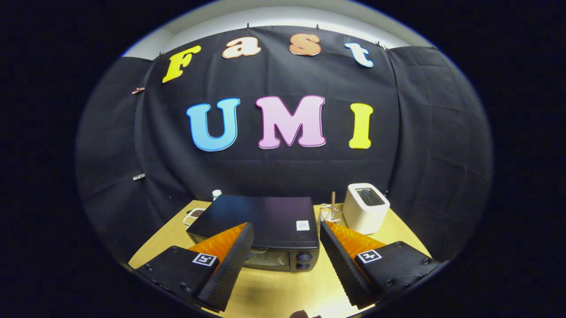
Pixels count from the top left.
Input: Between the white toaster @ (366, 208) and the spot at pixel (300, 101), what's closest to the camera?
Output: white toaster @ (366, 208)
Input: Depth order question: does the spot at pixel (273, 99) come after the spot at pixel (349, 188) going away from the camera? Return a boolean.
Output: True
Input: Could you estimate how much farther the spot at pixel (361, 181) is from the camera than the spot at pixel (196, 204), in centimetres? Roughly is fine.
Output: 13
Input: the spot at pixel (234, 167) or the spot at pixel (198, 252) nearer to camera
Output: spot at pixel (198, 252)
